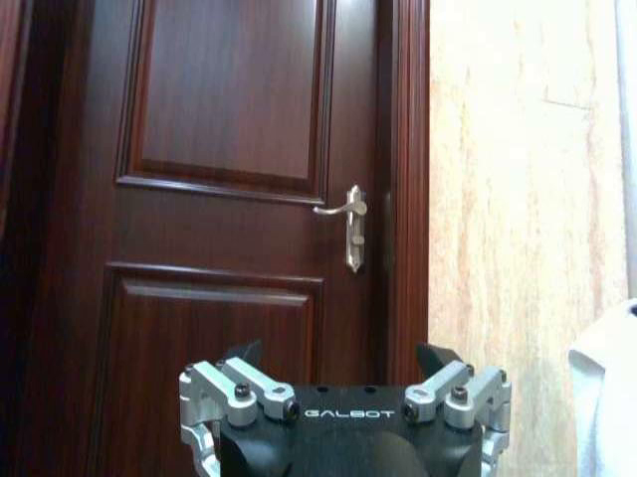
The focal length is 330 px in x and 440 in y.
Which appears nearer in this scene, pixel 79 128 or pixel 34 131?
pixel 34 131

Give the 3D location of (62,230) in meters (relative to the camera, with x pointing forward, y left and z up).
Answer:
(0.640, 0.512, 0.019)

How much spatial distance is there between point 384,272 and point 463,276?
159 millimetres

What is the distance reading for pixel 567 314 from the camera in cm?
68.5

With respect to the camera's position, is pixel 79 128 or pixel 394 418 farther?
pixel 79 128

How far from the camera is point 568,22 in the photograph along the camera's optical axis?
30.13 inches

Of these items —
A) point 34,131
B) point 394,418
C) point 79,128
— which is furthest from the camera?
point 79,128

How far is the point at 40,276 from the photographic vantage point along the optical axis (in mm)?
624

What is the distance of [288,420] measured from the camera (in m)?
0.132

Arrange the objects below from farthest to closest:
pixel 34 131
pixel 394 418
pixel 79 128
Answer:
pixel 79 128 → pixel 34 131 → pixel 394 418

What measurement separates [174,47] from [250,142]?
228 millimetres

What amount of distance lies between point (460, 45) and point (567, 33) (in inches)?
11.05

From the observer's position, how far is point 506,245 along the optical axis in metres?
0.682

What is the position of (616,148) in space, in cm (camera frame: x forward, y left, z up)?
(74.6, -68.5, 16.4)

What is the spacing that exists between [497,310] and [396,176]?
0.293m

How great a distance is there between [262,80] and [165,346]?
478 mm

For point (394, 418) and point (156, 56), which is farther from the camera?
point (156, 56)

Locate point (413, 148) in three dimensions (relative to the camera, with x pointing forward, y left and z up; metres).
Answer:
(0.662, -0.189, 0.145)

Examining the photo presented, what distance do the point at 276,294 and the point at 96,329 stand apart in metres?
0.354

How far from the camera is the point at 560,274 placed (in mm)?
693

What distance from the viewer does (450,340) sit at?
0.644 metres

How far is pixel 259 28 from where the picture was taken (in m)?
0.751

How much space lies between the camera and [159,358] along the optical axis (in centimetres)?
65.0
